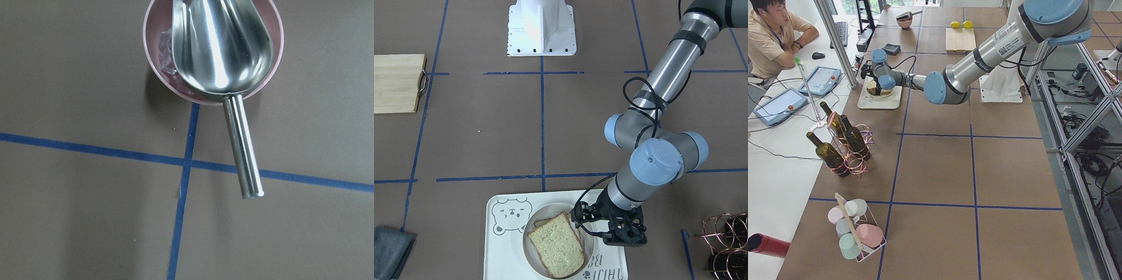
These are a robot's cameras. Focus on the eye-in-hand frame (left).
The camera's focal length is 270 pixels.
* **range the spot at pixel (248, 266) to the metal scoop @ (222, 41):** 27.2 centimeters
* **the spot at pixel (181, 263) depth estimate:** 33.6 centimeters
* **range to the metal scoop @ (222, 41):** 27.6 centimeters
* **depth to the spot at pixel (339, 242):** 34.9 centimeters
